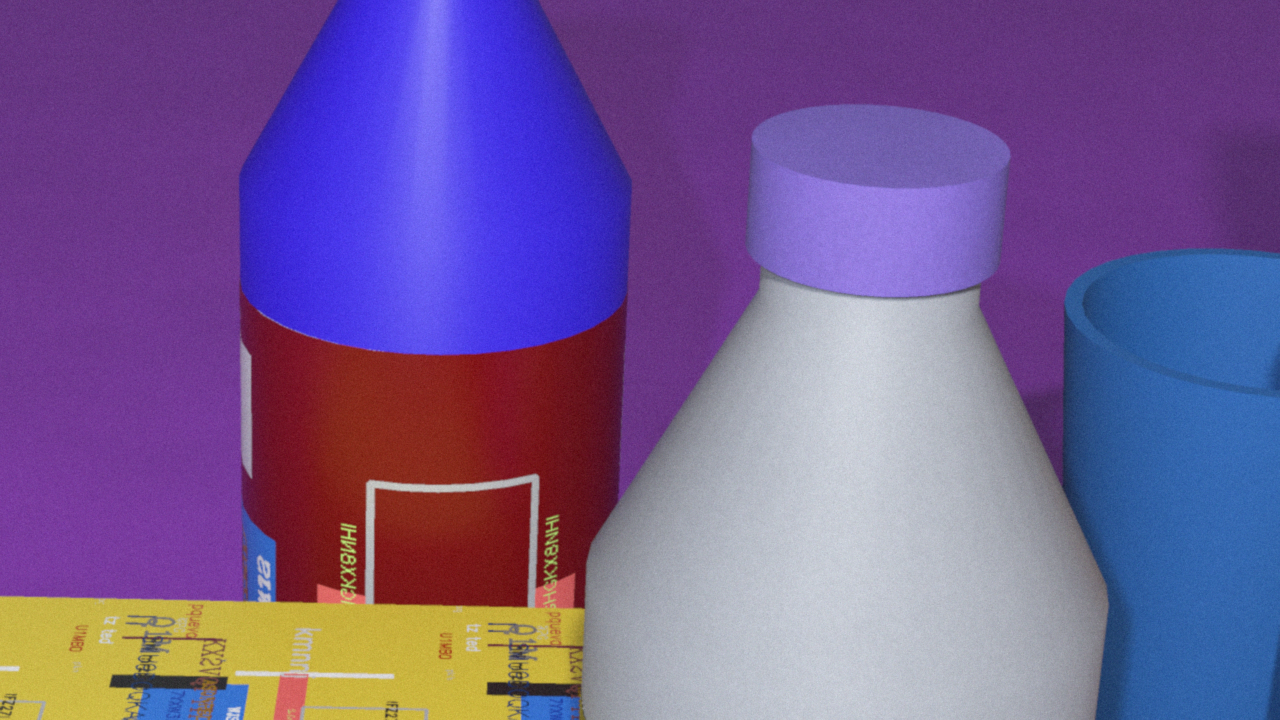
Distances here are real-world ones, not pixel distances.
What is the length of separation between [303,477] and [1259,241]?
440 millimetres

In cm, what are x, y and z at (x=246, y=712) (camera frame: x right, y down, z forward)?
(-5.8, 5.2, 43.9)

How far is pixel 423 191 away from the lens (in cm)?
46.3

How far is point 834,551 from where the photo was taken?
0.336 meters

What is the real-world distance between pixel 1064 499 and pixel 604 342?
0.143 metres

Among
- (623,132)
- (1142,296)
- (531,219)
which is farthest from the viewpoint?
(623,132)

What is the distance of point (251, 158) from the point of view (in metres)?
0.486

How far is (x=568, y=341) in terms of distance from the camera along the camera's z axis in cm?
47.9

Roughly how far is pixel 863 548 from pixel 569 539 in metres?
0.163

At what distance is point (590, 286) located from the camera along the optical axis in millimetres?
479

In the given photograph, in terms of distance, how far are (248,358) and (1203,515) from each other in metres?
0.158

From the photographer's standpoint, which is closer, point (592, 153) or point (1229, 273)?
point (592, 153)

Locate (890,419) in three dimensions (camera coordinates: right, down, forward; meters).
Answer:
(0.029, 0.007, 0.338)

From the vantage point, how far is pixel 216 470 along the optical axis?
0.681 metres

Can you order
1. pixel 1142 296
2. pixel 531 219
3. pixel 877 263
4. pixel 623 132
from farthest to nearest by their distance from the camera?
pixel 623 132 > pixel 1142 296 > pixel 531 219 > pixel 877 263

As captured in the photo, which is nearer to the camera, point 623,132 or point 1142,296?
point 1142,296

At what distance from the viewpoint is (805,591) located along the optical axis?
337 millimetres

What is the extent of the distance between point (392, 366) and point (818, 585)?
14.9 centimetres

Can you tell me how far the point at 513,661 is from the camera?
457mm

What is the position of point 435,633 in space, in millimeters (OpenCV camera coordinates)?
(-32, 43, 464)

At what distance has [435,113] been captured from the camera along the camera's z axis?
0.464 meters

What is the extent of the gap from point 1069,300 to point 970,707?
0.558 feet

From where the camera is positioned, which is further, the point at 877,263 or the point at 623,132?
the point at 623,132
